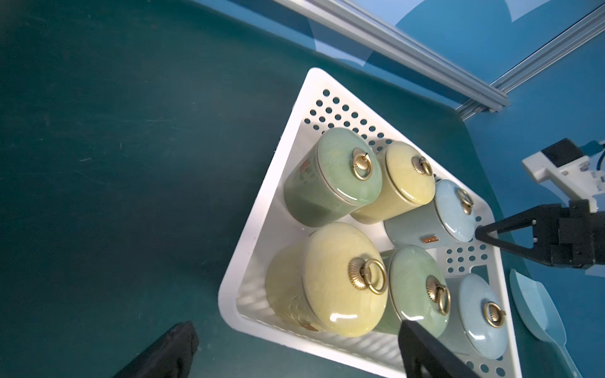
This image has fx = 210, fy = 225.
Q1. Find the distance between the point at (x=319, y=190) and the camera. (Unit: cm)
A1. ~18.5 cm

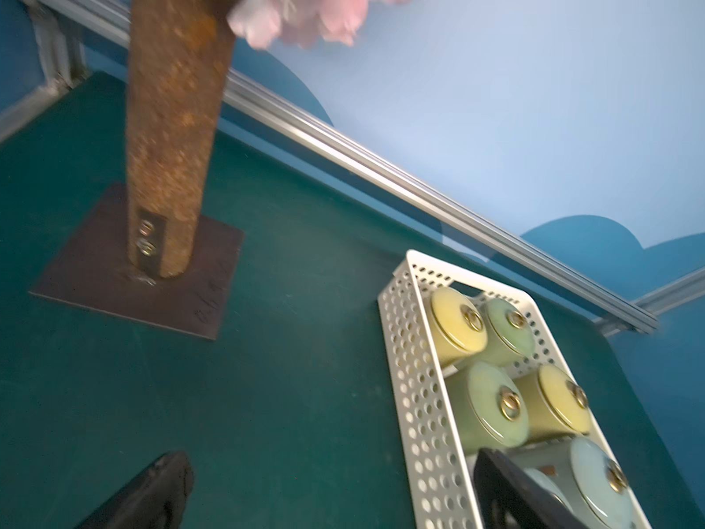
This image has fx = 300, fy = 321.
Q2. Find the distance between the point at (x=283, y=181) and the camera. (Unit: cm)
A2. ~44.5 cm

